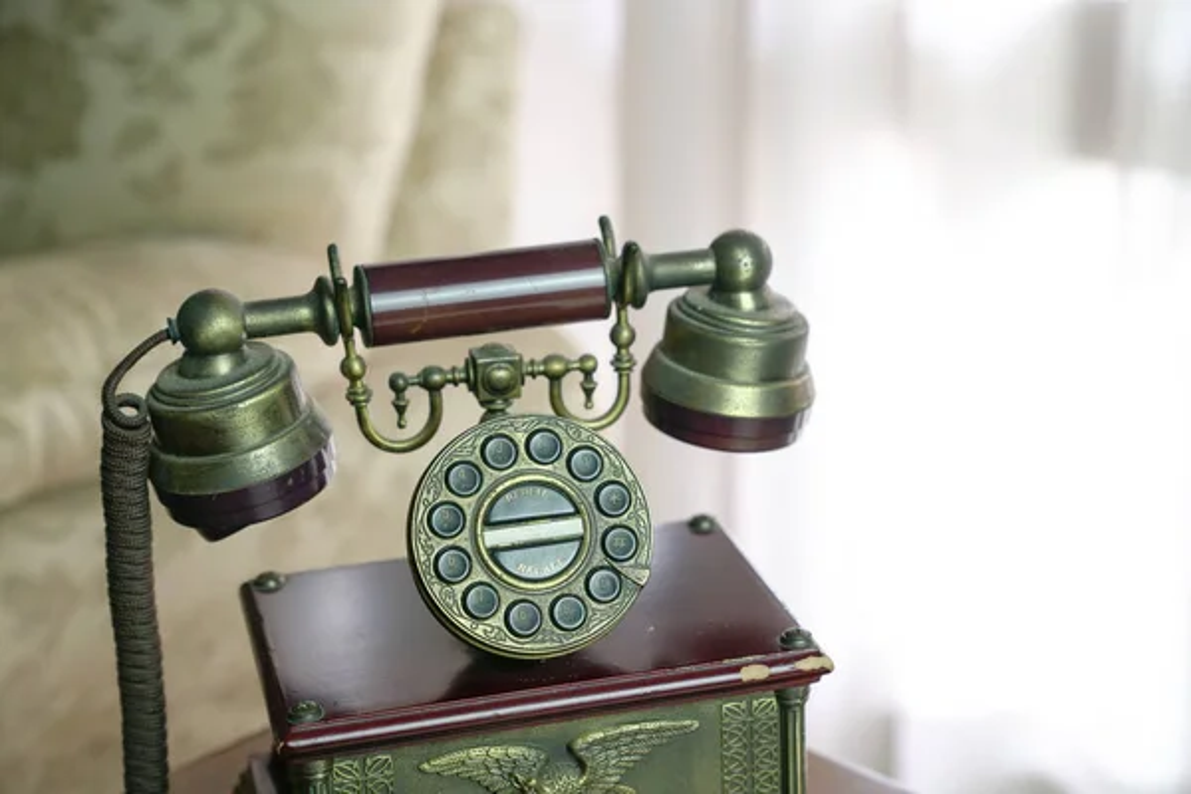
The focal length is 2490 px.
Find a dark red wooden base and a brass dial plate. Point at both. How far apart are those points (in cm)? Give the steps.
Dark red wooden base: at (489, 695), depth ≈ 84.0 cm
Brass dial plate: at (529, 536), depth ≈ 86.0 cm
Difference in the image plane ≈ 5.4 cm
Depth difference = 86.0 − 84.0 = 2.0 cm
Total distance = √(difference in the image plane² + depth difference²) = √(5.4² + 2.0²) = 5.8 cm
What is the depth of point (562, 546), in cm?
86.3
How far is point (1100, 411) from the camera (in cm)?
112.6
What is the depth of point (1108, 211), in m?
1.094
